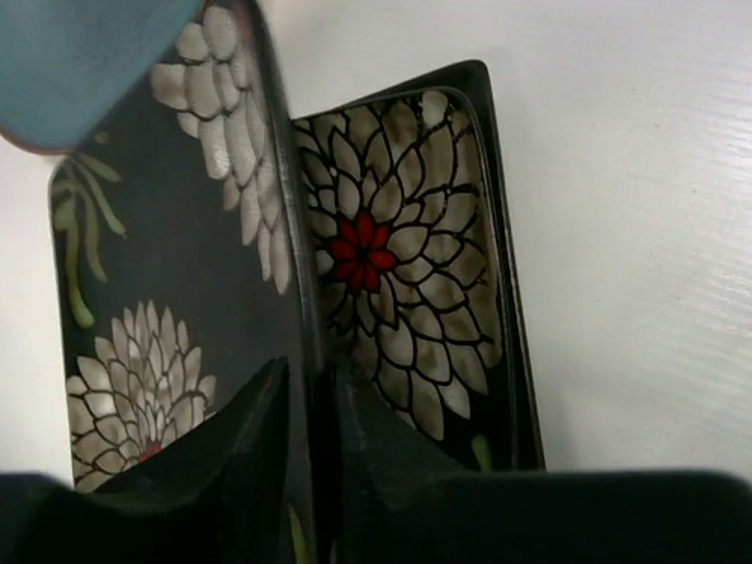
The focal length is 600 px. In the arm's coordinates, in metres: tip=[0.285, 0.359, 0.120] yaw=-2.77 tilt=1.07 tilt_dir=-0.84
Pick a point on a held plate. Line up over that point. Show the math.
Held plate: at (172, 276)
Spot straight below the gripper: (312, 372)
Error right in the image ≈ -0.076 m
Error up in the image ≈ 0.033 m
Image right, in the arm's axes = (cos(yaw), sin(yaw)) = (cos(-2.77), sin(-2.77)) = (-0.932, -0.363)
Image up, in the arm's axes = (-sin(yaw), cos(yaw)) = (0.363, -0.932)
Move = error right × image right + error up × image up = -0.076 × (-0.932, -0.363) + 0.033 × (0.363, -0.932) = (0.083, -0.003) m
Target = tip + move = (0.285, 0.359) + (0.083, -0.003) = (0.368, 0.356) m
Length of the move = √(0.083² + (-0.003)²) = 0.083 m
Already lined up (within 0.02 m)? 0.083 ≥ 0.02, so no
